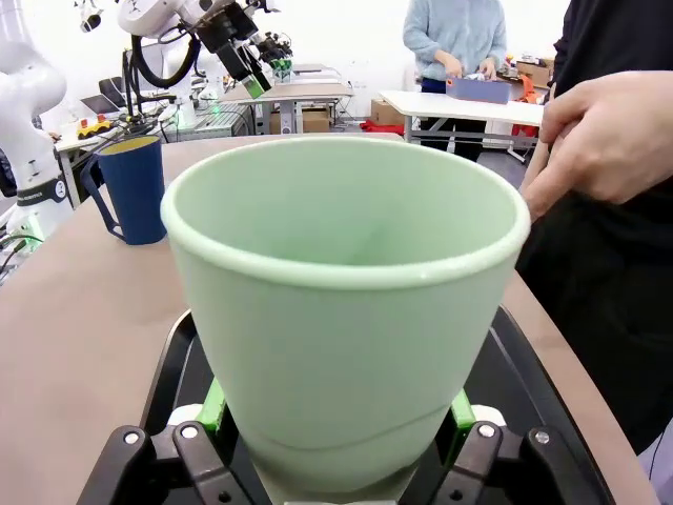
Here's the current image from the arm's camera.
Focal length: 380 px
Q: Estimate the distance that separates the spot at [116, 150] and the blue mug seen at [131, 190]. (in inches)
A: 2.4 inches
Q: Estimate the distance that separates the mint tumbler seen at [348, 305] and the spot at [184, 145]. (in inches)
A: 34.4 inches
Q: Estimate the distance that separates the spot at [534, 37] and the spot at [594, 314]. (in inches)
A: 165.0 inches
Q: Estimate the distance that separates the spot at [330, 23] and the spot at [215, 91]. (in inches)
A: 93.5 inches
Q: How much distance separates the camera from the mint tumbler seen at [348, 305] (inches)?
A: 2.1 inches
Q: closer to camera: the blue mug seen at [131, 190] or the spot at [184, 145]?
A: the blue mug seen at [131, 190]
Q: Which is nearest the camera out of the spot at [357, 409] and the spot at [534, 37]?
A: the spot at [357, 409]
